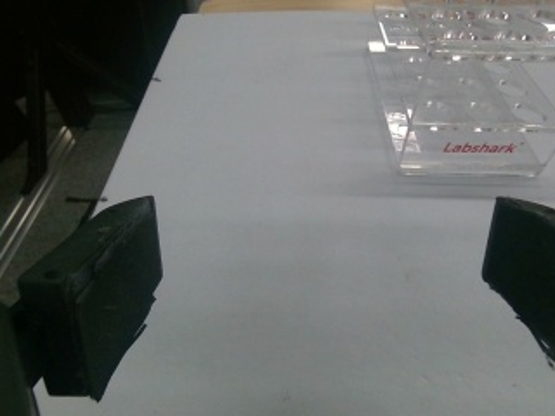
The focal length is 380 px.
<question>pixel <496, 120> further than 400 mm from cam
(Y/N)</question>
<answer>N</answer>
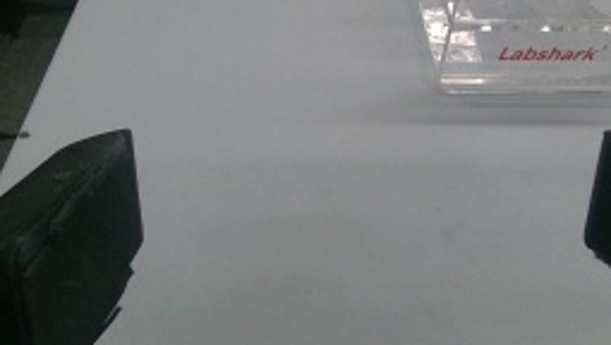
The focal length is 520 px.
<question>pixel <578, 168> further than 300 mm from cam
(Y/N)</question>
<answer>N</answer>
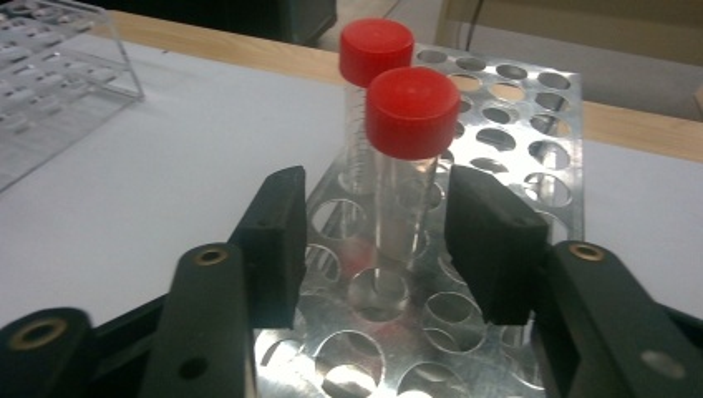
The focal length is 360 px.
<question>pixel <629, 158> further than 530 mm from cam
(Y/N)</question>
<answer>N</answer>
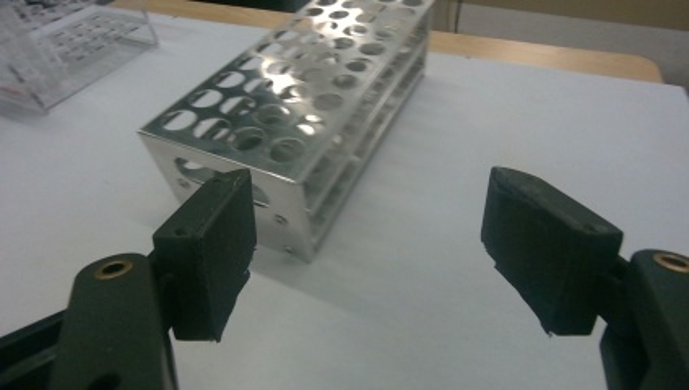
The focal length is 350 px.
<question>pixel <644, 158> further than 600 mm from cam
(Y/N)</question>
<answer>N</answer>
